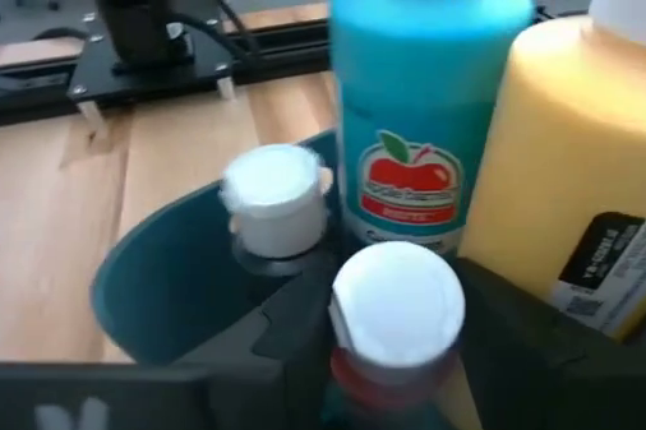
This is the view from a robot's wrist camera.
the teal bottle @ (x=421, y=115) lateral offset from jaws (centimeters): right by 0.4
gap fingertips the white cap @ (x=395, y=306) (centimeters): 2.6
depth to the teal bottle @ (x=421, y=115) (centimeters): 9.6
